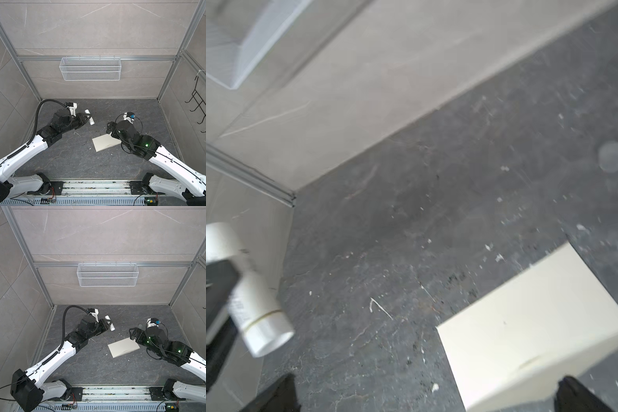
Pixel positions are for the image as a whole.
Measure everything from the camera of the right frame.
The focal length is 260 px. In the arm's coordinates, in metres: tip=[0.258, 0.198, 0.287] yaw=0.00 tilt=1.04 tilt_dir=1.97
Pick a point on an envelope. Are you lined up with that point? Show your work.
Envelope: at (537, 334)
Where the gripper would land if lowered vertically: (556, 377)
Offset right in the picture: about -0.014 m
Offset up in the picture: about 0.044 m
Picture right, in the arm's axes = (cos(yaw), sin(yaw)) = (cos(0.00), sin(0.00)) = (1.000, 0.000)
Picture up, in the arm's axes = (-sin(yaw), cos(yaw)) = (0.000, 1.000)
Move = offset right * picture right + offset up * picture up = -0.014 * (1.000, 0.000) + 0.044 * (0.000, 1.000) = (-0.014, 0.044) m
Goal = tip + move = (0.258, 0.198) + (-0.014, 0.044) = (0.244, 0.242) m
Length of the move = sqrt((-0.014)^2 + 0.044^2) = 0.046 m
Lined up (within 0.02 m)? 0.046 >= 0.02, so no
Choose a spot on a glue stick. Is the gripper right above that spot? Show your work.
Glue stick: at (247, 294)
Where the gripper would land if lowered vertically: (556, 377)
Offset right in the picture: about -0.131 m
Offset up in the picture: about 0.048 m
Picture right, in the arm's axes = (cos(yaw), sin(yaw)) = (cos(0.00), sin(0.00)) = (1.000, 0.000)
Picture up, in the arm's axes = (-sin(yaw), cos(yaw)) = (0.000, 1.000)
Move = offset right * picture right + offset up * picture up = -0.131 * (1.000, 0.000) + 0.048 * (0.000, 1.000) = (-0.131, 0.048) m
Goal = tip + move = (0.258, 0.198) + (-0.131, 0.048) = (0.127, 0.246) m
Length of the move = sqrt((-0.131)^2 + 0.048^2) = 0.140 m
Lined up (within 0.02 m)? 0.140 >= 0.02, so no
